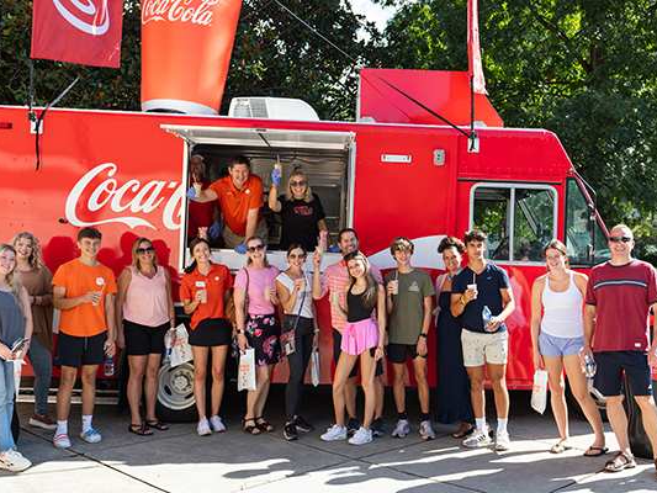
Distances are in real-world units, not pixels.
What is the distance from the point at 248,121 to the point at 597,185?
6.31m

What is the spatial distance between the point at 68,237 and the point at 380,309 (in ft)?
9.80

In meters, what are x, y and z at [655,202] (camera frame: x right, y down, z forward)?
(5.27, -0.71, 10.46)

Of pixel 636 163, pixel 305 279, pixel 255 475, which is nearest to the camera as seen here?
pixel 255 475

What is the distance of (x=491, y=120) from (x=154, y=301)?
13.3ft

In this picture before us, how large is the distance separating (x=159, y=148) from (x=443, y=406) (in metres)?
3.57

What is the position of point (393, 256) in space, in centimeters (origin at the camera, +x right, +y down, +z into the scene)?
(61, 10, 606)

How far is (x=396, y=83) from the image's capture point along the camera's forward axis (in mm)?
7134

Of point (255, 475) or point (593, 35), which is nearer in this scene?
point (255, 475)

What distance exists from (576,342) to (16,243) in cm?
467

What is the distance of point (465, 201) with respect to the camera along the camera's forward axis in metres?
6.27

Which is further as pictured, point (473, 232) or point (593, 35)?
point (593, 35)

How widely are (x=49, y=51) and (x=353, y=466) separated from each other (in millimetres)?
4846

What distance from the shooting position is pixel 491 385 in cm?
592

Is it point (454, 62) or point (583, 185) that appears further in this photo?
point (454, 62)

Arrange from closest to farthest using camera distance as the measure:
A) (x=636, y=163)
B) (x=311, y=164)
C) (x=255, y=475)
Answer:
1. (x=255, y=475)
2. (x=311, y=164)
3. (x=636, y=163)

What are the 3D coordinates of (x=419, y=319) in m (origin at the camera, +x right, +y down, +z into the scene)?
(0.82, 0.66, 5.84)

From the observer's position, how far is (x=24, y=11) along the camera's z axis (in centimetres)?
963

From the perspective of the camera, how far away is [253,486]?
15.3 feet

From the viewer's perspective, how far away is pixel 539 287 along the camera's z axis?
5.38 meters

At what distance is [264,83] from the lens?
12.0 m

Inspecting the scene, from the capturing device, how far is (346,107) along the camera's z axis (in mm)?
12757

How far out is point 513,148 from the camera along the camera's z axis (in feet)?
20.6
